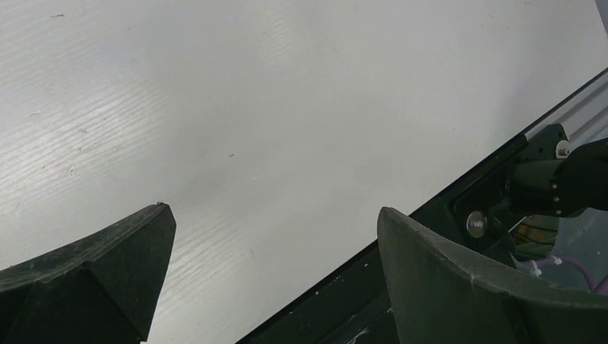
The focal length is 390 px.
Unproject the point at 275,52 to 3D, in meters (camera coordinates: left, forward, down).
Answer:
(0.027, 0.352, -0.110)

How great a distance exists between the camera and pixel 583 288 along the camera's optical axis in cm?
51.3

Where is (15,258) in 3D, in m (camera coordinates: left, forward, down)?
(0.213, 0.273, 0.064)

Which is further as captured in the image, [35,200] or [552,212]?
[552,212]

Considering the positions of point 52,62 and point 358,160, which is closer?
point 52,62

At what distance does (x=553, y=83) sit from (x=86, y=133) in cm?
53.3

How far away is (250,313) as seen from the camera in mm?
344

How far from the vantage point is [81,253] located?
0.09 metres

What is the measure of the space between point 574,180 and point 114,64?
0.43m

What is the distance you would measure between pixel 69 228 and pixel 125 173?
5.8 cm

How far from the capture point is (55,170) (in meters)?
0.28

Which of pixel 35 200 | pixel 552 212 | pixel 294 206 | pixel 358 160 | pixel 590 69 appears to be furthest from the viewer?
pixel 590 69

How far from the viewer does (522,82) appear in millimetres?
478

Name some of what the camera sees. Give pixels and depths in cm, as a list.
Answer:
- black rail (351, 292): 38.4 cm

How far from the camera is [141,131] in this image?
1.008ft

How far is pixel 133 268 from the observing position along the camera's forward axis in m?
0.11

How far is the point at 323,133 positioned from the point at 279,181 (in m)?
0.06

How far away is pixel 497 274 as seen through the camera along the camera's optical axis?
3.32 inches
